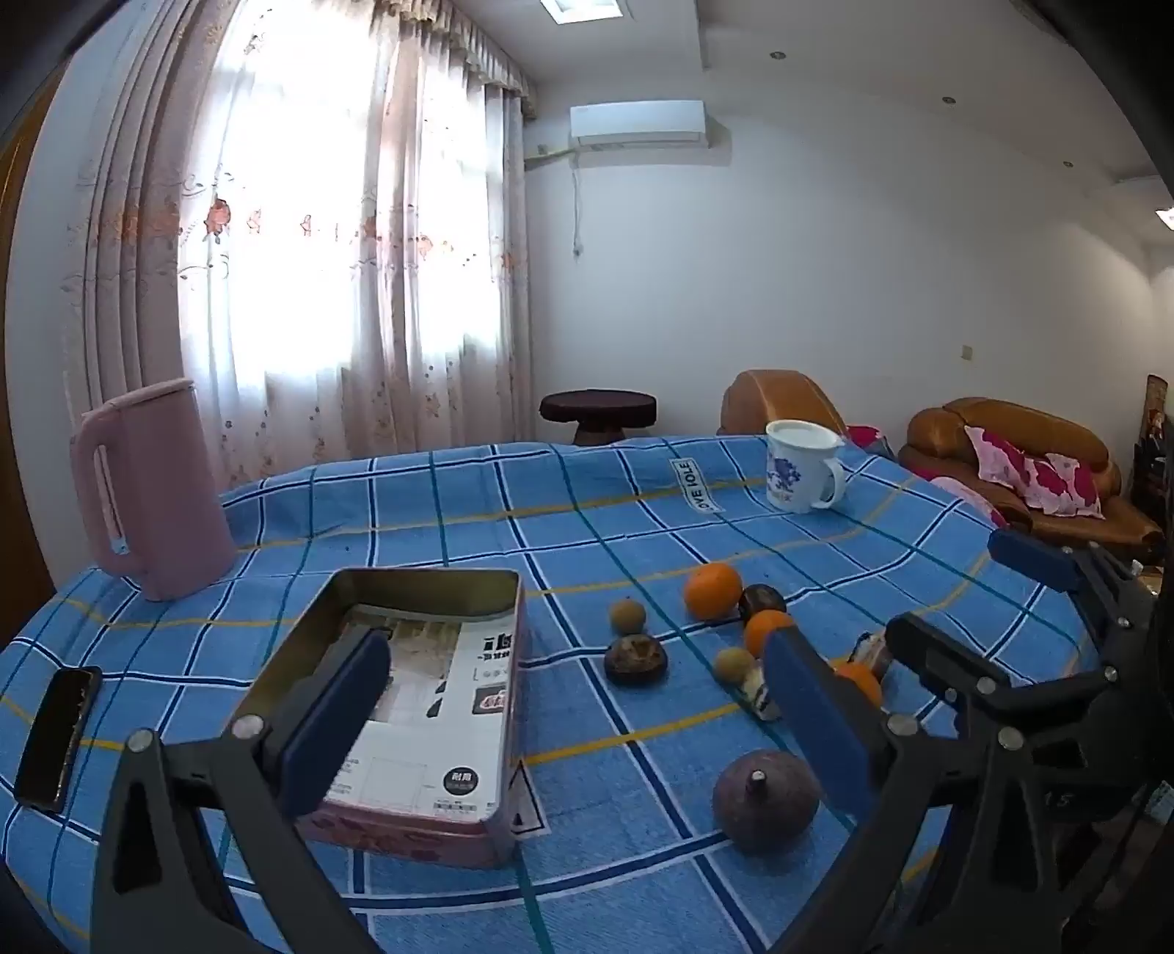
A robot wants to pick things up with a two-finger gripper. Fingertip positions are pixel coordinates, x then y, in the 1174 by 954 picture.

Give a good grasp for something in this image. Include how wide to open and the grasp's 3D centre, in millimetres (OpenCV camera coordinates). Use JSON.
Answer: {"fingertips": [[614, 633], [654, 706]], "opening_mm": 73, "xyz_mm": [38, 106, 274]}

